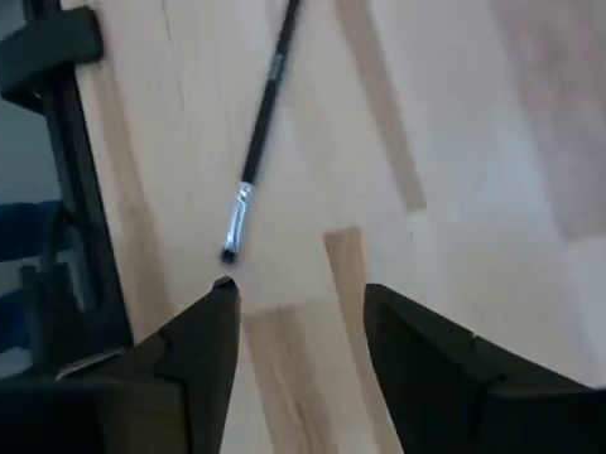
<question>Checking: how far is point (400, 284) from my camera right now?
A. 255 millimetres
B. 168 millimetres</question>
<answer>B</answer>
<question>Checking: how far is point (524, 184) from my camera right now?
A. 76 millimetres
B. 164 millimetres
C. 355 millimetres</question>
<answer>B</answer>
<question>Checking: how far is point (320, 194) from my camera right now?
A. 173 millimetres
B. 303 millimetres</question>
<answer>A</answer>
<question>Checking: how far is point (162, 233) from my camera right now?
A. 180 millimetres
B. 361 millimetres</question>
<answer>A</answer>
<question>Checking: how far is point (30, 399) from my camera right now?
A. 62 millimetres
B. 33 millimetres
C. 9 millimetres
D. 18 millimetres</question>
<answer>B</answer>
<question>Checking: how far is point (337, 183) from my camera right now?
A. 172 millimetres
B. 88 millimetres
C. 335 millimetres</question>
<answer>A</answer>
